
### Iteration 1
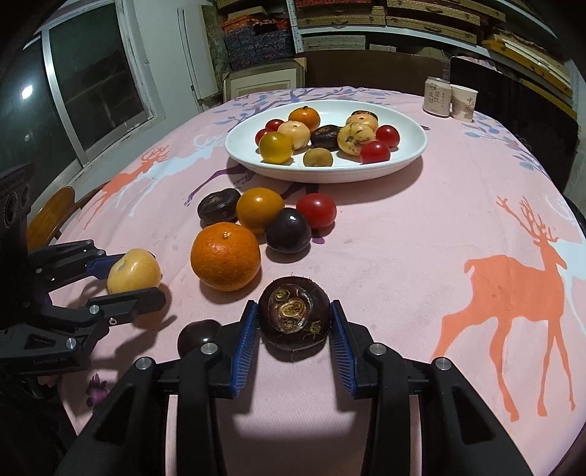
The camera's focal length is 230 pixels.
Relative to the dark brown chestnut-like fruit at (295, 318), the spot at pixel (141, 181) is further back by 197 millimeters.
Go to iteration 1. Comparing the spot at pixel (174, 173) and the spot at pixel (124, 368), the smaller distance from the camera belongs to the spot at pixel (124, 368).
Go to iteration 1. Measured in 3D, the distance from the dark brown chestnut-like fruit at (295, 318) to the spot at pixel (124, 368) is 137 millimeters.

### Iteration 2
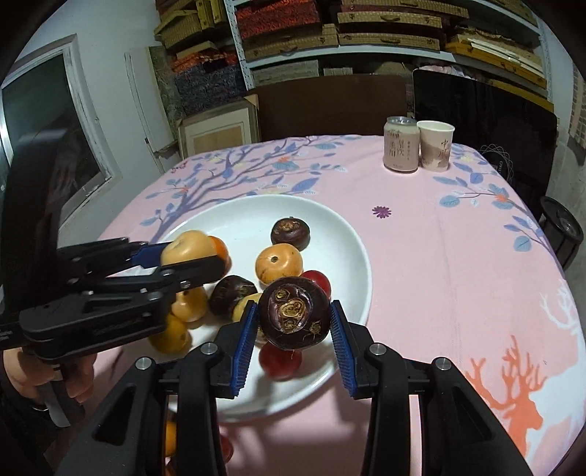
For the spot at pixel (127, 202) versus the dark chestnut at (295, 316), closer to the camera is the dark chestnut at (295, 316).
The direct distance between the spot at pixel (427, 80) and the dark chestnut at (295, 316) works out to 1191 millimeters.
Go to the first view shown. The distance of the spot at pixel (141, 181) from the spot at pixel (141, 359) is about 350 millimeters.
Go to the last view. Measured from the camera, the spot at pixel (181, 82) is 1151 millimeters away.
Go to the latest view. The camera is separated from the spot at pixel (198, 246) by 149 millimeters.
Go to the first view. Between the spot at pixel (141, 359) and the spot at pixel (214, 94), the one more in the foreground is the spot at pixel (141, 359).
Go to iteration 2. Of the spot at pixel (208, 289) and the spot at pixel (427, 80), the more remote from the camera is the spot at pixel (427, 80).
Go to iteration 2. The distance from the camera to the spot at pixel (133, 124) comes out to 1003 millimeters.
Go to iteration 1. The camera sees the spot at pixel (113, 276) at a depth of 114 millimeters.
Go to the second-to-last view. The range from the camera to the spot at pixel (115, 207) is 266 millimeters.
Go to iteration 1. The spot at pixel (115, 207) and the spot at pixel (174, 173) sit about 114 millimeters from each other.
